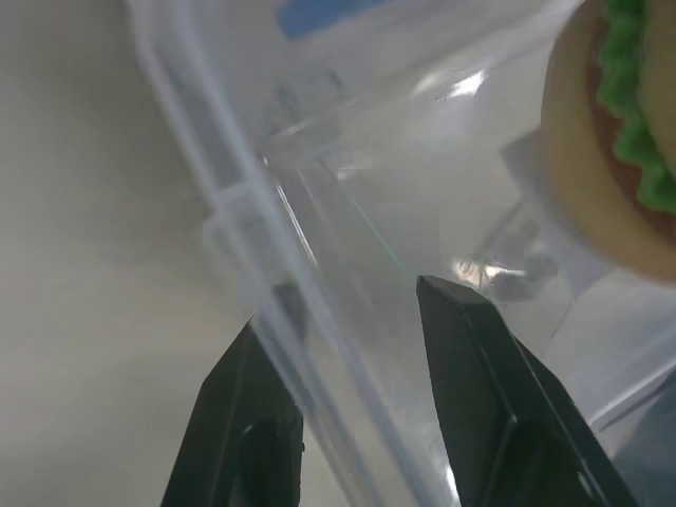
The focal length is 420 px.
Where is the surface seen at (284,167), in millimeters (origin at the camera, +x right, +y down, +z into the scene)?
(-19, -31, 149)

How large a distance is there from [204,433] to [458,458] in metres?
0.045

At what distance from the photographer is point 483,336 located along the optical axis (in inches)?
2.68

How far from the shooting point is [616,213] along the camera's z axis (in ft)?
0.349

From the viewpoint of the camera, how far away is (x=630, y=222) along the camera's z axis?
0.105 meters

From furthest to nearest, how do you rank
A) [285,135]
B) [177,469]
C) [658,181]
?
[285,135] → [658,181] → [177,469]

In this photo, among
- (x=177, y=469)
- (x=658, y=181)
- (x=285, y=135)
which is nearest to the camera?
(x=177, y=469)

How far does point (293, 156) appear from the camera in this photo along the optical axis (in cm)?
15.0

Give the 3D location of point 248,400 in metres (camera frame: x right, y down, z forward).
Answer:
(-0.014, 0.023, 0.065)

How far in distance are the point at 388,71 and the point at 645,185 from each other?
0.098 m

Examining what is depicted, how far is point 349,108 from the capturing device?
0.154 meters

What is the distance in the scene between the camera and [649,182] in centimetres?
9.3

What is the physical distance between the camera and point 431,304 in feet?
0.294

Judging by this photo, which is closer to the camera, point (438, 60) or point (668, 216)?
point (668, 216)

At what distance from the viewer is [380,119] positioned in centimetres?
15.7

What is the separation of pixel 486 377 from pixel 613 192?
0.239 ft

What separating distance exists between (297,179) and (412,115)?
0.168ft

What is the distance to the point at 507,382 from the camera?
0.061 metres

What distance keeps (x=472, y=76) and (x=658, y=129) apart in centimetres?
9.2

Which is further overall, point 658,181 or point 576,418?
point 658,181

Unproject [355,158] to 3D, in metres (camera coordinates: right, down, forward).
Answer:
(0.006, -0.036, 0.155)

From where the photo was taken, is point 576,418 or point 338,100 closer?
point 576,418

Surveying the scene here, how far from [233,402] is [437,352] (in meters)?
0.043
